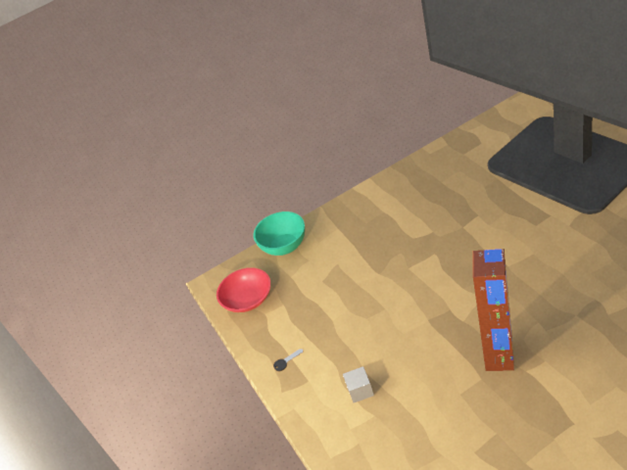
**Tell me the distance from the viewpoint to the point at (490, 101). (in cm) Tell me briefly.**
Depth: 244.9 centimetres.

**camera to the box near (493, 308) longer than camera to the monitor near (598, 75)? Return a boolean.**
false

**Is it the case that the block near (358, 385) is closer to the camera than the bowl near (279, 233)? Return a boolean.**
true

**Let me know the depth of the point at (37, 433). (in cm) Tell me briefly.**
It's 99.5 centimetres away.

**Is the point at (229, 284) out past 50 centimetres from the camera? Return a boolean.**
true

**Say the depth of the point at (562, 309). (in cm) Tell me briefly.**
Its depth is about 108.5 centimetres.

